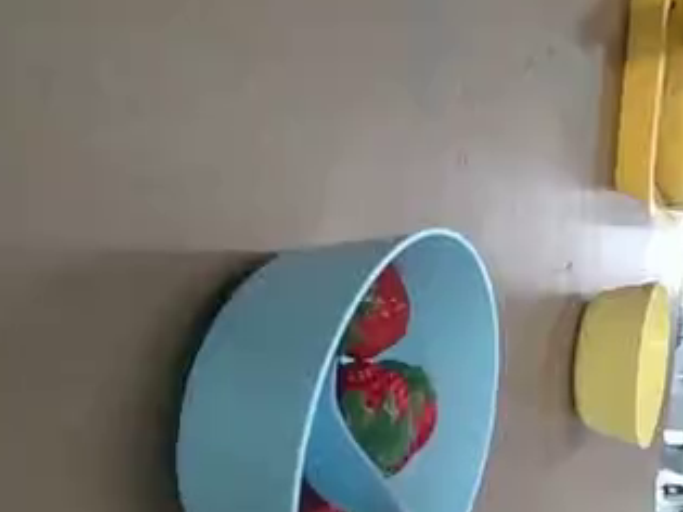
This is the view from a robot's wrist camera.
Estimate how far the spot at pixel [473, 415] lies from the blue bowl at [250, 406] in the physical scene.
11.1 cm
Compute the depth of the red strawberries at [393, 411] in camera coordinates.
24.1 cm
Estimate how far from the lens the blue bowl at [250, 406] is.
19.4 cm
